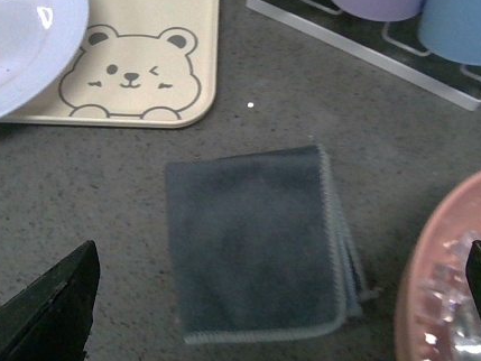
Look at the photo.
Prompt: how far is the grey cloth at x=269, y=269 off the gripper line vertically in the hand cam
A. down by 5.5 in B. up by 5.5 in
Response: A. down by 5.5 in

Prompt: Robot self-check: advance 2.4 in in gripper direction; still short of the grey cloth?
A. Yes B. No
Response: A. Yes

